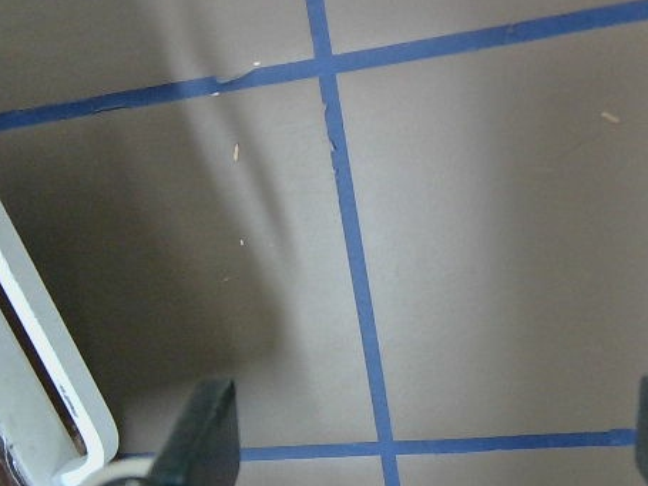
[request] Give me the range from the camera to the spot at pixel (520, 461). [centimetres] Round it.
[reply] ~40 cm
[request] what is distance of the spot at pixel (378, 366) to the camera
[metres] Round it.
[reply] ~0.40 m
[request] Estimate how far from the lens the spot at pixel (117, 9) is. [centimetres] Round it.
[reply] ~38 cm
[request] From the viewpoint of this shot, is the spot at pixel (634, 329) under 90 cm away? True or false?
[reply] True
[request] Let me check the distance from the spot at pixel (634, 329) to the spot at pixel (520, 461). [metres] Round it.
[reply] ~0.11 m
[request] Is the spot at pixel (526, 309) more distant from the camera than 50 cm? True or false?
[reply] False
